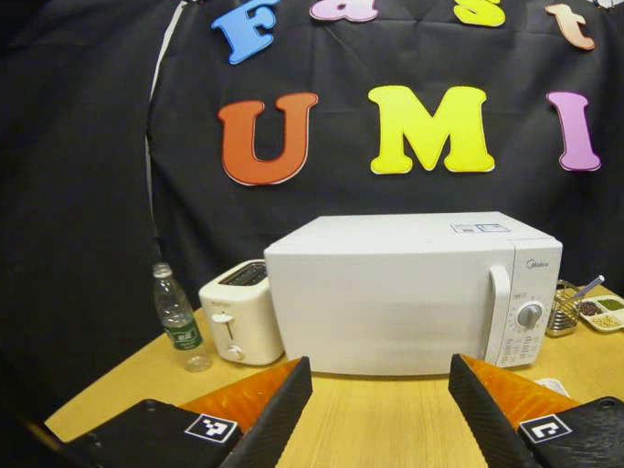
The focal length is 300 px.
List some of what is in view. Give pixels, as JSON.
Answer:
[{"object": "table", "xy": [389, 457]}]

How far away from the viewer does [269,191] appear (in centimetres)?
79.8

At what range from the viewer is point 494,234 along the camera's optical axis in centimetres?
33.8

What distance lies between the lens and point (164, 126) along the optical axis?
30.24 inches

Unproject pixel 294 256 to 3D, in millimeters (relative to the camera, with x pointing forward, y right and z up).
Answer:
(359, -22, -31)

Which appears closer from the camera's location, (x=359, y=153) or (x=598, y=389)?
(x=598, y=389)

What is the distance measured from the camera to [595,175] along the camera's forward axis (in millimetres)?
527

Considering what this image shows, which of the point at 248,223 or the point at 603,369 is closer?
the point at 603,369

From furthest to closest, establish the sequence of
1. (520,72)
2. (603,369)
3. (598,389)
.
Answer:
(520,72) > (603,369) > (598,389)

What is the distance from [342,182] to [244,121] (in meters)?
0.35

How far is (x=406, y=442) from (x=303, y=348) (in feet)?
0.69

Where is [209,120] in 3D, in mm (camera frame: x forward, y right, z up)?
(783, -327, 376)

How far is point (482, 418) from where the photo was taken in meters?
0.08

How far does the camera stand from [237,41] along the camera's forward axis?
74.0cm

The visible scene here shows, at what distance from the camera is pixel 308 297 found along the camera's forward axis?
37.0cm

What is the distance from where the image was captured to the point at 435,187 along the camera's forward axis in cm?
70.8

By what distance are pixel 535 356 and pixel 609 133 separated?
2.671ft

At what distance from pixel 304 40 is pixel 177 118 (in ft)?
1.52
